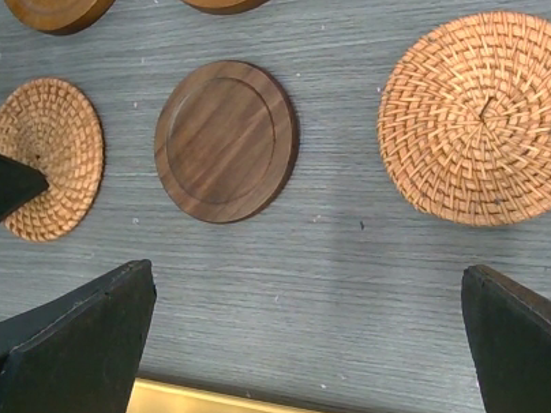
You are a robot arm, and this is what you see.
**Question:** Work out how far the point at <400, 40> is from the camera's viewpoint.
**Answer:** ~0.26 metres.

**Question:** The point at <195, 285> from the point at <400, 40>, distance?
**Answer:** ~0.17 metres.

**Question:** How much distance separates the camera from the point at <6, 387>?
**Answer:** ~0.08 metres.

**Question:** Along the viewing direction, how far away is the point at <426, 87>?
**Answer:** ~0.25 metres.

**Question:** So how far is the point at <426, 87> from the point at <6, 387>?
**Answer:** ~0.22 metres.

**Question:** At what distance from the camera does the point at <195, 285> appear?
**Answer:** ~0.31 metres.

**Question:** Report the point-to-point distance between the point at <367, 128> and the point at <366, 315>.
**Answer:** ~0.09 metres.

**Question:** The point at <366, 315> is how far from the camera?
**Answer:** ~0.26 metres.

